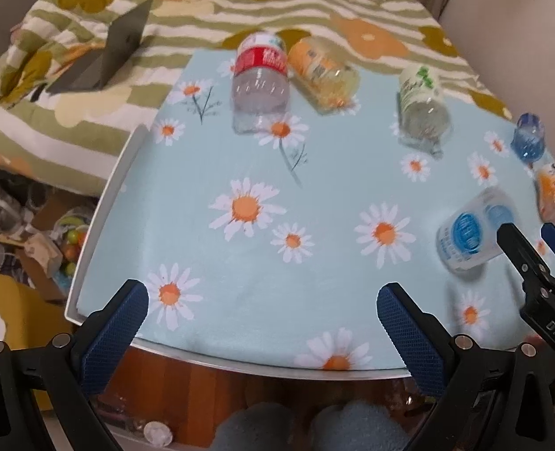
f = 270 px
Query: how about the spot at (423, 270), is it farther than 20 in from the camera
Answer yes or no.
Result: no
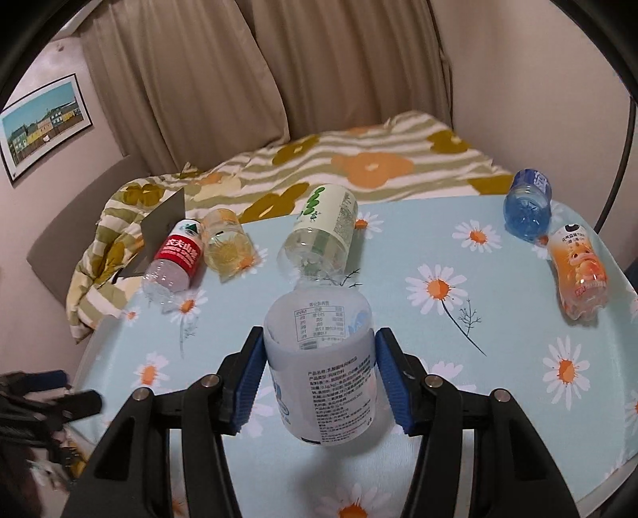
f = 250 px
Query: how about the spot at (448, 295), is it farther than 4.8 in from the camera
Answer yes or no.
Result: yes
